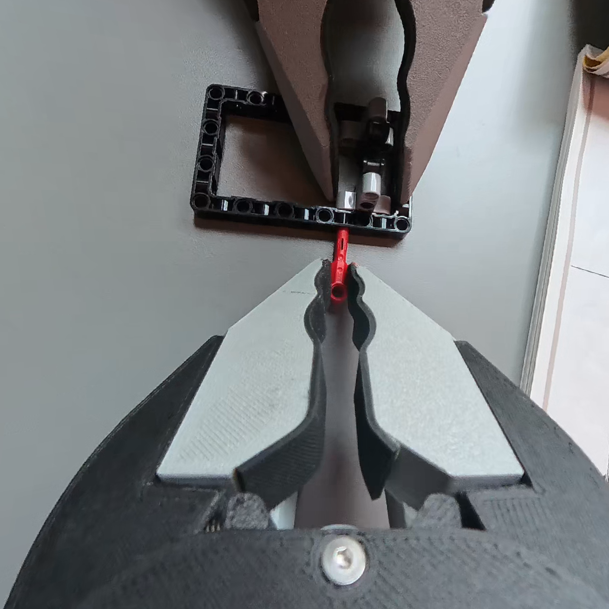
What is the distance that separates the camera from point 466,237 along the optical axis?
0.157 metres

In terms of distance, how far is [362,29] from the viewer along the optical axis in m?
0.175

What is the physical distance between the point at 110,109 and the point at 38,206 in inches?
1.93

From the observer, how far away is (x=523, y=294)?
0.504 ft

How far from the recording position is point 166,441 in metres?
0.073

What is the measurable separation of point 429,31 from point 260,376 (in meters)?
0.114

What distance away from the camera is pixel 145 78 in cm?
16.7

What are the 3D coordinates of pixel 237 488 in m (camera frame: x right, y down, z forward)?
(-0.011, 0.031, 0.065)

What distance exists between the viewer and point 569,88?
0.173 m

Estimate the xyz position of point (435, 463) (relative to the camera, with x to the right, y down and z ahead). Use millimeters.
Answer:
(24, 28, 64)

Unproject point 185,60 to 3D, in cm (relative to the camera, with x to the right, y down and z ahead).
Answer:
(-5.0, -10.6, 16.9)

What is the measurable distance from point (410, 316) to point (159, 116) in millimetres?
136

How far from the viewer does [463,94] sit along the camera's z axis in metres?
0.171

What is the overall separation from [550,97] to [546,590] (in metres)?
0.208

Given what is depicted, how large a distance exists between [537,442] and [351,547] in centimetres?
4.1

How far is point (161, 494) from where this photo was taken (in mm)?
64

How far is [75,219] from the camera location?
15.4 cm
